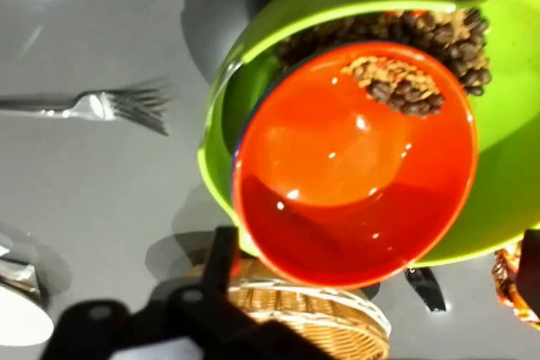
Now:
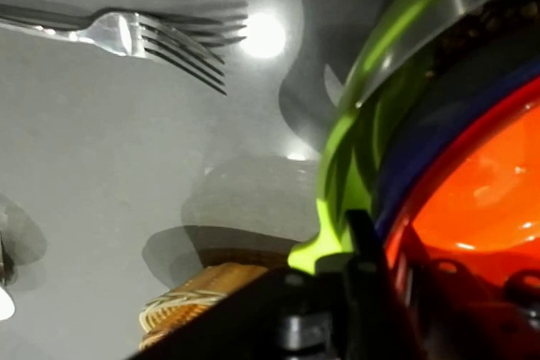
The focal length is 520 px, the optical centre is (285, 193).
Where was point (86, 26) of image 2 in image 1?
[73, 105]
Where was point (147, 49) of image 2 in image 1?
[115, 113]
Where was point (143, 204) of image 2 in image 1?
[136, 223]
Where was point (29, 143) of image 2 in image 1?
[46, 191]
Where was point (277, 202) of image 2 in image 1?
hidden
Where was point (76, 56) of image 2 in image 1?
[69, 126]
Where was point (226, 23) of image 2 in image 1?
[161, 90]
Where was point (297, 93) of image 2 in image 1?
hidden
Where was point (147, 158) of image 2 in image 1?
[132, 188]
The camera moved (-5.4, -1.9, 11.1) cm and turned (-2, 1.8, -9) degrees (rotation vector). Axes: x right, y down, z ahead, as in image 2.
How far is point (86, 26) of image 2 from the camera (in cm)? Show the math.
Match in image 1: (73, 105)
Lens distortion: small
Without the rotation = (73, 105) rotated by (2, -1.8, 9) degrees = (70, 51)
Disparity in y = 51 - 26 = 25 px
Pixels from centre = 51 - 193 = -142 px
Depth = (focal length × move down - pixels from centre × move ahead) / disparity = (520 × (-1.9) - (-142) × 11.1) / 25 = (-988 - (-1576.2)) / 25 = 588.2 / 25 = 23.5 cm
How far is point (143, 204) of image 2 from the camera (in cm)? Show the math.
Match in image 1: (136, 223)
Lens distortion: small
Without the rotation = (136, 223) rotated by (2, -1.8, 9) degrees = (117, 180)
Disparity in x = 117 - 143 = -26 px
Pixels from centre = 117 - 285 = -168 px
Depth = (focal length × move right - pixels from centre × move ahead) / disparity = (520 × (-5.4) - (-168) × 11.1) / (-26) = (-2808 - (-1864.8)) / (-26) = -943.2 / (-26) = 36.3 cm
